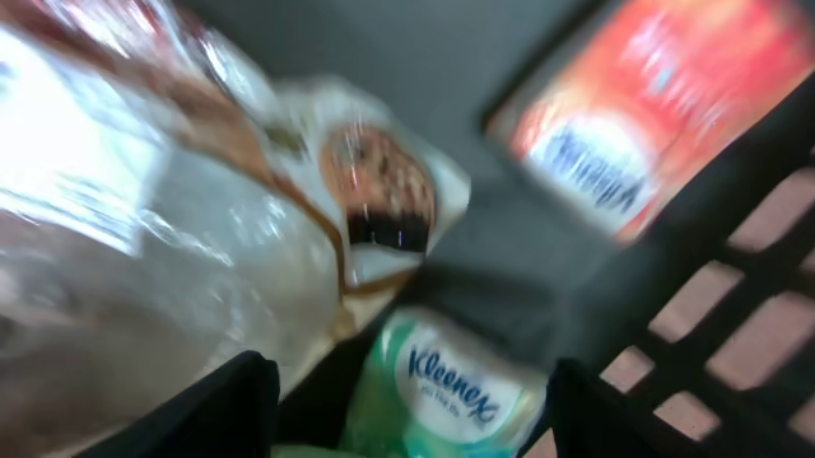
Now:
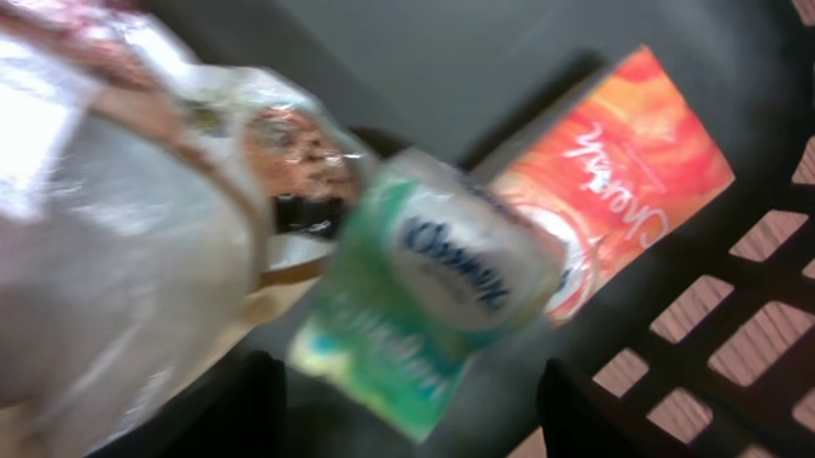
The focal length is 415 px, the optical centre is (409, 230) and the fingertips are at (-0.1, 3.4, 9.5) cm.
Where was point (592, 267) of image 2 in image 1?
[659, 181]
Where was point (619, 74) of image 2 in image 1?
out of view
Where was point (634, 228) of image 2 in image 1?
[706, 130]
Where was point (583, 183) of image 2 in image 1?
[640, 88]
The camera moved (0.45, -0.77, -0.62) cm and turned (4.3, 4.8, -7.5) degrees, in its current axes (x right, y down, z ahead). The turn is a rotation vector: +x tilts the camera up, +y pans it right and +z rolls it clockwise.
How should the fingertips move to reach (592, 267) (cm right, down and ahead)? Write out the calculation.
Same point in image 1: (659, 181)
Lens distortion: small
Without the rotation = (659, 181) rotated by (-4.3, -4.8, 7.5) degrees = (615, 243)
Shift in y = 243 - 267 = -24 px
Pixels from centre = 243 - 230 = 13 px
Depth = (focal length · move down - pixels from centre · move ahead) / shift = (415 · (-0.77) - 13 · (-0.62)) / (-24) = (-319.55 - (-8.06)) / (-24) = -311.49 / (-24) = 13.0 cm
Right of the camera = (x - centre x) · depth / focal length = (592 - 409) · 13.0 / 415 = 5.7 cm
Down from the camera = (y - centre y) · depth / focal length = (267 - 230) · 13.0 / 415 = 1.2 cm
Offset = (right, down, depth) - fingertips = (5.7, 1.2, 13.0) - (-0.1, 3.4, 9.5) = (5.8, -2.2, 3.5) cm
Is that point where the fingertips would close? no
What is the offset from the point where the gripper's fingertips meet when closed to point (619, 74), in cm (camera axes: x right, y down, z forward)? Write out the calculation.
Same point in image 1: out of view, so can't triangulate
Estimated depth ≈ 12.0 cm
Right of the camera = (x - centre x) · depth / focal length = (619 - 409) · 12.0 / 415 = 6.1 cm
Down from the camera = (y - centre y) · depth / focal length = (74 - 230) · 12.0 / 415 = -4.5 cm
Offset = (right, down, depth) - fingertips = (6.1, -4.5, 12.0) - (-0.1, 3.4, 9.5) = (6.2, -7.9, 2.5) cm
Is that point where the fingertips would close? no
